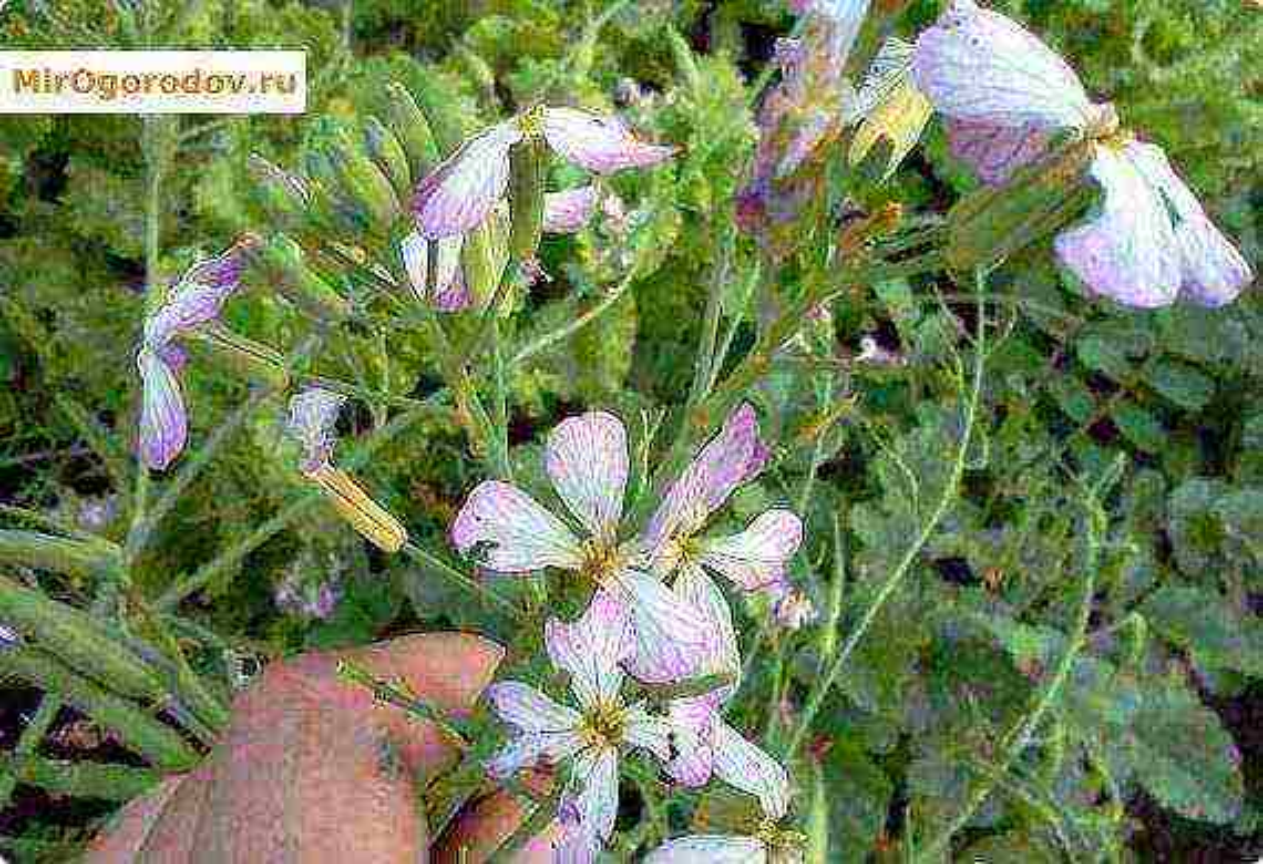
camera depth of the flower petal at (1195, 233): 221 millimetres
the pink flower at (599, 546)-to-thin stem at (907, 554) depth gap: 103 millimetres
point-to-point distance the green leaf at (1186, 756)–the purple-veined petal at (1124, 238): 237 millimetres
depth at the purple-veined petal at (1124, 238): 212 millimetres
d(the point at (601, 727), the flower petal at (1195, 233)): 79 millimetres
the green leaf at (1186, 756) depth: 431 millimetres
